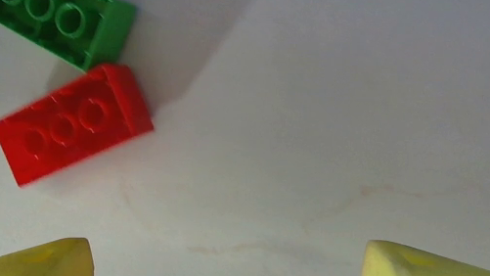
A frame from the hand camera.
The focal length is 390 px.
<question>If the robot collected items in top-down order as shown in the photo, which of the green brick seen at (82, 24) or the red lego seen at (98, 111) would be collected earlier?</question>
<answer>the green brick</answer>
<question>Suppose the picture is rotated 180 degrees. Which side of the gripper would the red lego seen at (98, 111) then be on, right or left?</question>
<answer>right</answer>
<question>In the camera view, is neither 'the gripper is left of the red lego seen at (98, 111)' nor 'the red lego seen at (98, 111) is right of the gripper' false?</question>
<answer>no</answer>
